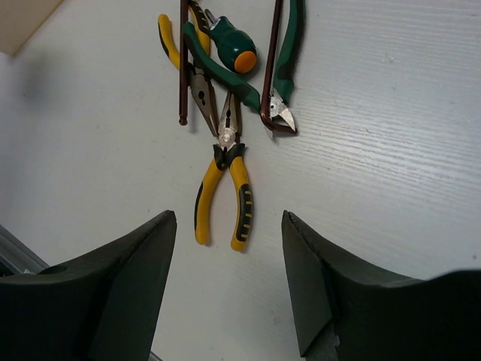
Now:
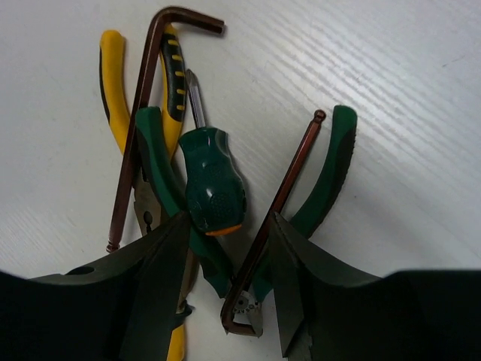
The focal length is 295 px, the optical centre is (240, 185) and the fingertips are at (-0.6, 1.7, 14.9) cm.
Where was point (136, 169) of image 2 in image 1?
[188, 71]
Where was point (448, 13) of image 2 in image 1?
out of view
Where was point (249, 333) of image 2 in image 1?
[287, 129]
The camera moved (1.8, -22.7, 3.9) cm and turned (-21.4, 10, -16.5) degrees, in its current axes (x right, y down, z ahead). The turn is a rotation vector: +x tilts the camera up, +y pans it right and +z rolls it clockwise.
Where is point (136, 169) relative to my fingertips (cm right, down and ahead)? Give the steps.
Match in image 1: (188, 71)
Lens distortion: small
With the camera's turn undone = (188, 71) rotated by (21.4, -10, 16.5) degrees = (176, -118)
Shift in y = -118 - 169 = -287 px
Pixels from centre = -118 - 185 = -303 px
Depth = (focal length * move down - pixels from centre * move ahead) / shift = (295 * (-22.7) - (-303) * 3.9) / (-287) = (-6696.5 - (-1181.7)) / (-287) = -5514.8 / (-287) = 19.2 cm
Right of the camera = (x - centre x) * depth / focal length = (136 - 240) * 19.2 / 295 = -6.8 cm
Down from the camera = (y - centre y) * depth / focal length = (169 - 185) * 19.2 / 295 = -1.0 cm
Offset = (right, down, depth) - fingertips = (-6.8, -1.0, 19.2) - (-0.6, 1.7, 14.9) = (-6.2, -2.7, 4.3) cm
Is that point where the fingertips would close? no
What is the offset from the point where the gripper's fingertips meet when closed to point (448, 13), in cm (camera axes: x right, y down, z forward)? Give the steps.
Match in image 1: out of view, so can't triangulate
Estimated depth: about 14.0 cm
Right of the camera = (x - centre x) * depth / focal length = (448 - 240) * 14.0 / 295 = 9.9 cm
Down from the camera = (y - centre y) * depth / focal length = (13 - 185) * 14.0 / 295 = -8.2 cm
Offset = (right, down, depth) - fingertips = (9.9, -8.2, 14.0) - (-0.6, 1.7, 14.9) = (10.5, -9.9, -0.9) cm
Is that point where the fingertips would close? no
